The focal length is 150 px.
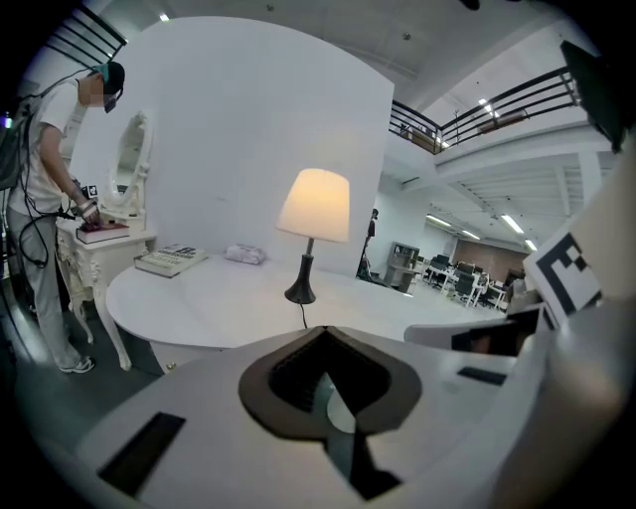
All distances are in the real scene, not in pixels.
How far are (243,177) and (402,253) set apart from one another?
12.730 feet

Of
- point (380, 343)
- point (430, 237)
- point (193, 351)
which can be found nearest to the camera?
point (380, 343)

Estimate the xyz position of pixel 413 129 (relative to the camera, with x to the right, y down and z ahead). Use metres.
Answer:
(1.879, -2.502, 2.201)

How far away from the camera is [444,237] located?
403.6 centimetres

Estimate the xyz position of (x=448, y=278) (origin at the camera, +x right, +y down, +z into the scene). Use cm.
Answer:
(423.8, 81.8, 403.8)

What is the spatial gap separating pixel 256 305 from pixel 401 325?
0.427 metres

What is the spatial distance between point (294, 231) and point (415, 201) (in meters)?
4.303

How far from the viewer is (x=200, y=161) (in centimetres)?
60.8

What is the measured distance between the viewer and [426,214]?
3.570 metres

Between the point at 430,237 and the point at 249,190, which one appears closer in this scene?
the point at 249,190

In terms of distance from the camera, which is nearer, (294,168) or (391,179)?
(294,168)

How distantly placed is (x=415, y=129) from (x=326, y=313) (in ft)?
12.325

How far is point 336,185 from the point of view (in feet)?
1.132

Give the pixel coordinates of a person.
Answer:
[50, 199]

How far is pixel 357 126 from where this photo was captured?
646mm

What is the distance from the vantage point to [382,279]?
3.797 meters

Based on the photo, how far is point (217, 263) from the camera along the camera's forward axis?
1.797ft

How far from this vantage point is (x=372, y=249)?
3658 mm
